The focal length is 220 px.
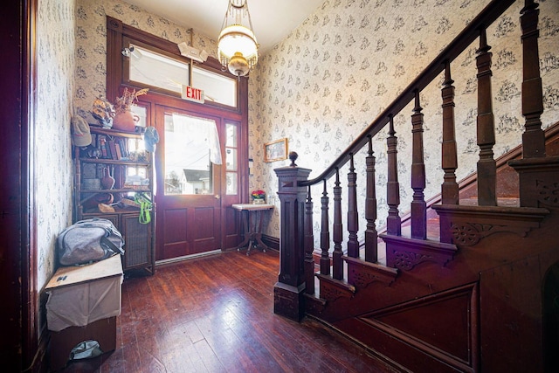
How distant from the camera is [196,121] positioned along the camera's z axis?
3.63m

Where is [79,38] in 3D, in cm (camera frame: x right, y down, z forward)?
(-252, -185, 272)

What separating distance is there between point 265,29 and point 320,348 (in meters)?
4.24

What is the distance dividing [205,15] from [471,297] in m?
4.35

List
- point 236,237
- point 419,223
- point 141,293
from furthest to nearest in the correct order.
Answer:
point 236,237
point 141,293
point 419,223

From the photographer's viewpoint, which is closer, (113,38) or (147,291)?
(147,291)

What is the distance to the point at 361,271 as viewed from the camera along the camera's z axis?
4.70 feet

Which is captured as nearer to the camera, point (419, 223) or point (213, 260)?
point (419, 223)

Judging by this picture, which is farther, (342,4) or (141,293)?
(342,4)

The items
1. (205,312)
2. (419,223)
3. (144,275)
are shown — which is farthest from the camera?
(144,275)

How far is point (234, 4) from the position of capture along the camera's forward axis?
3053 mm

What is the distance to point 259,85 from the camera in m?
4.31

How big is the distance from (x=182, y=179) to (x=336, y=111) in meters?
2.56

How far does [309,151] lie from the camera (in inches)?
132

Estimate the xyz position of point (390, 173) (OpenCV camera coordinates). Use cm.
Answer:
(67, -8, 130)

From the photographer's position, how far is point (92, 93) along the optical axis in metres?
2.79

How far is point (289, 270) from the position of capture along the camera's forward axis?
1.82m

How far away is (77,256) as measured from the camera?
1.69m

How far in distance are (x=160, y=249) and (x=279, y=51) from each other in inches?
151

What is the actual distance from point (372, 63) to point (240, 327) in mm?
3026

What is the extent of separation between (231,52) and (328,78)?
1429mm

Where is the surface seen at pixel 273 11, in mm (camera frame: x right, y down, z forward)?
(-84, -2573, 3193)

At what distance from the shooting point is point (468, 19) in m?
1.86
